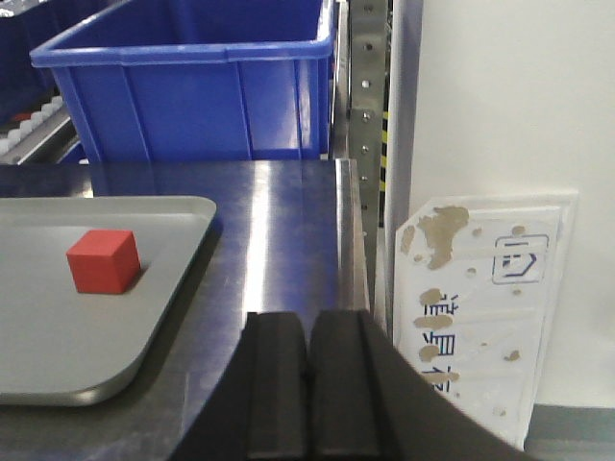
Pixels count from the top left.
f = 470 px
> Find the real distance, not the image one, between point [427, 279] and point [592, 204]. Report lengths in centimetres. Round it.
Around 31 centimetres, point to point.
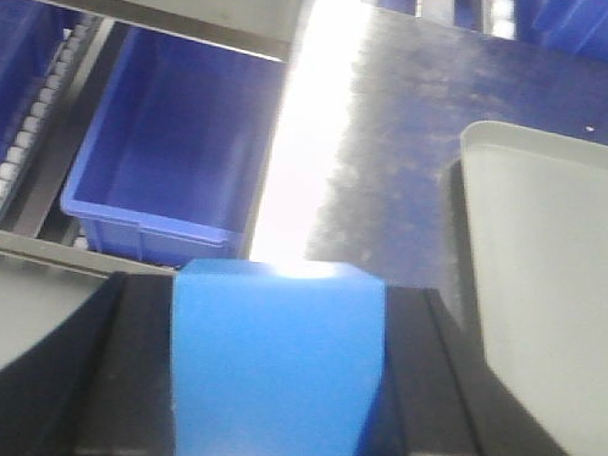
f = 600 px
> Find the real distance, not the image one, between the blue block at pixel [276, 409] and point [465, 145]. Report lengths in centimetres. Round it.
Around 39 centimetres, point to point.
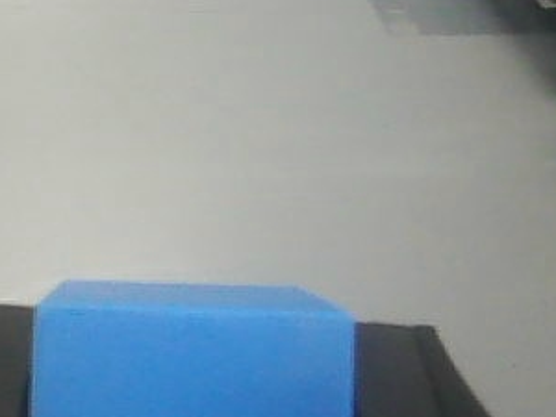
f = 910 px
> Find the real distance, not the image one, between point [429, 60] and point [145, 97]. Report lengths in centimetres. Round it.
Around 58 centimetres, point to point.
